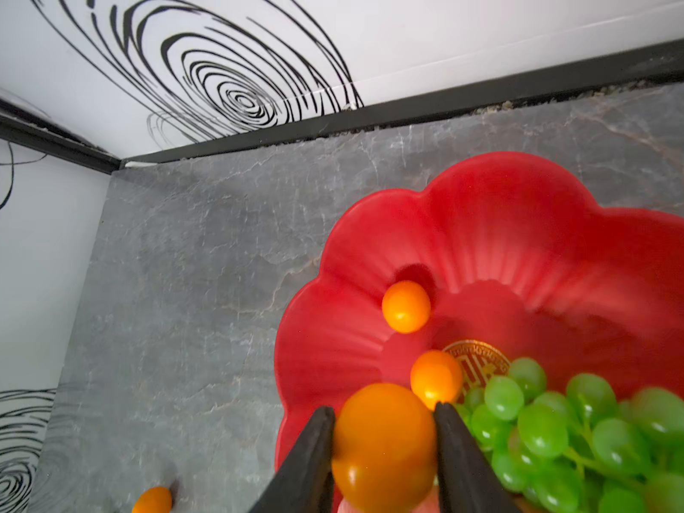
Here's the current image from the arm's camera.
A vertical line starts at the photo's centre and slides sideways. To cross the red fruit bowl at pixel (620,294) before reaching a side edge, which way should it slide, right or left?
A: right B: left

A

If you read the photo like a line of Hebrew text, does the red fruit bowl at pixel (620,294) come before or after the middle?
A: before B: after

A

